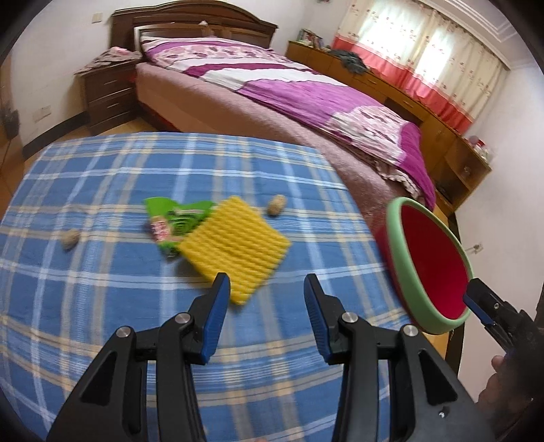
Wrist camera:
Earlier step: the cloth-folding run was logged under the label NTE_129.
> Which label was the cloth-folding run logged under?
It was logged under the label NTE_129.
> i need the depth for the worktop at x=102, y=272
144 millimeters
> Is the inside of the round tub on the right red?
Yes, it's red.
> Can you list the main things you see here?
A bed, a plaid-covered table, folded cloths, a green and red tub, a nightstand, curtains and black gripper fingers.
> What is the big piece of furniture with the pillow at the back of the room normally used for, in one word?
Sleeping
